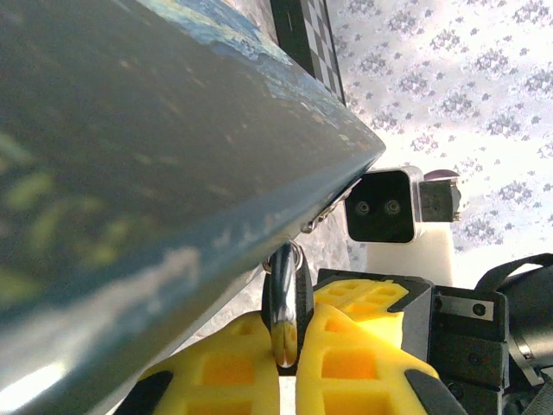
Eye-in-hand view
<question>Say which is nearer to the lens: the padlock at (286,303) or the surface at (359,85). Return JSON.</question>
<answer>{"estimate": "padlock at (286,303)"}</answer>
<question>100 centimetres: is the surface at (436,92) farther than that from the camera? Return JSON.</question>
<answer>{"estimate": false}</answer>
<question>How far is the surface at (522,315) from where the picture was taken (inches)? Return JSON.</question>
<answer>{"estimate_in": 8}</answer>
